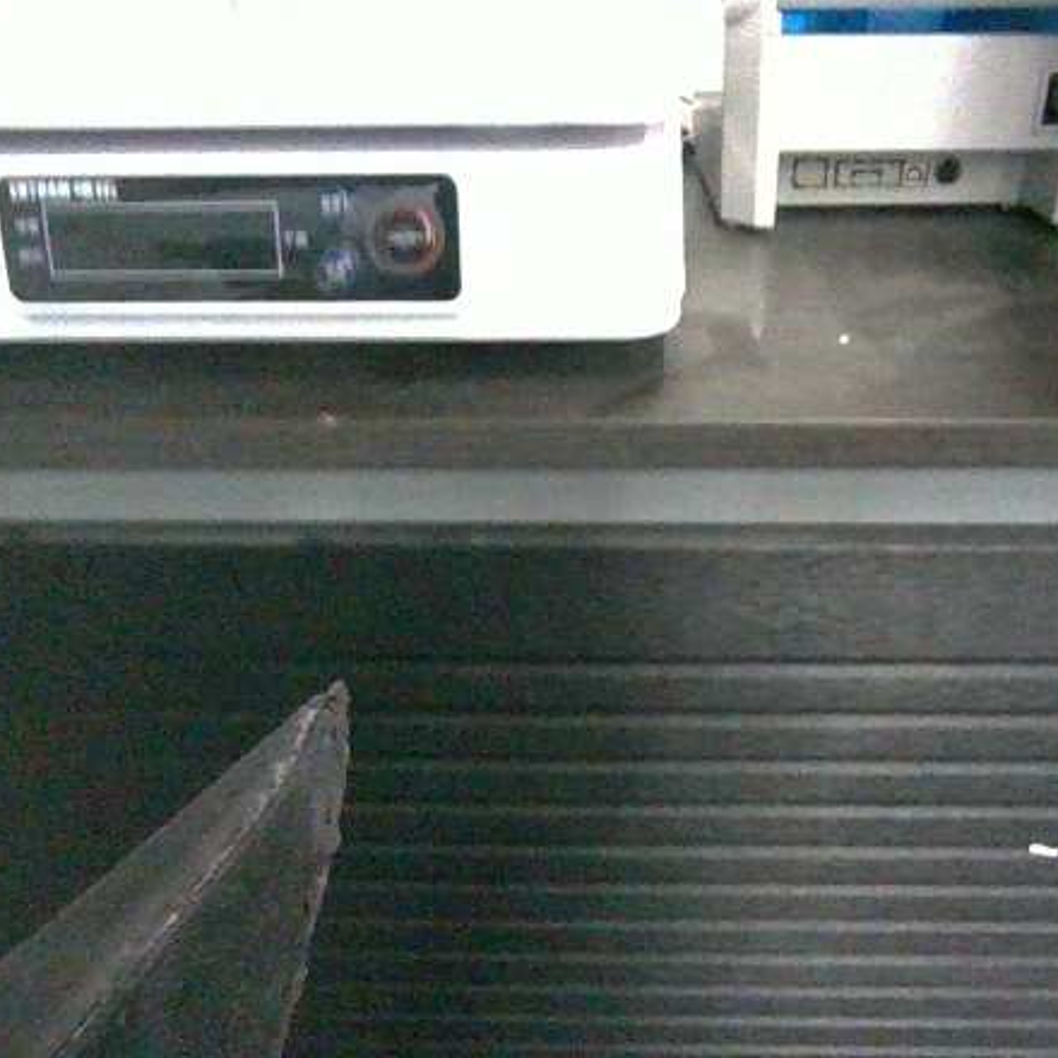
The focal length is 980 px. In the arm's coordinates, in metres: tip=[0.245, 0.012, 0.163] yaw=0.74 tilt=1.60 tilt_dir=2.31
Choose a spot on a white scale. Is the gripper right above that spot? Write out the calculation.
White scale: pixel (263, 195)
Going straight down, the gripper lands at: (710, 1054)
Offset right in the picture ≈ -0.120 m
Offset up in the picture ≈ 0.205 m
Picture right, in the arm's axes = (cos(yaw), sin(yaw)) = (cos(0.74), sin(0.74)) = (0.738, 0.674)
Picture up, in the arm's axes = (-sin(yaw), cos(yaw)) = (-0.674, 0.738)
Move = offset right × picture right + offset up × picture up = -0.120 × (0.738, 0.674) + 0.205 × (-0.674, 0.738) = (-0.227, 0.070) m
Goal = tip + move = (0.245, 0.012) + (-0.227, 0.070) = (0.018, 0.082) m
Length of the move = √((-0.227)² + 0.070²) = 0.238 m
Lined up (within 0.02 m)? 0.238 ≥ 0.02, so no
